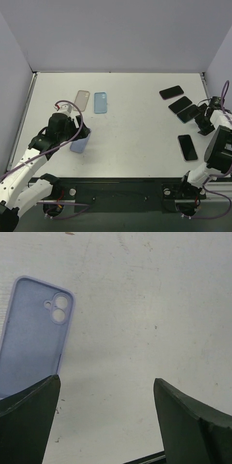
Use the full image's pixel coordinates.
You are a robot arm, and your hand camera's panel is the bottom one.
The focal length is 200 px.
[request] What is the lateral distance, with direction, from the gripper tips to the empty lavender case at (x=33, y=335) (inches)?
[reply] Left: 3.8 in
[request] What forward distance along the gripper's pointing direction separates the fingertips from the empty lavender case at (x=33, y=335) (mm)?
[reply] Approx. 103 mm
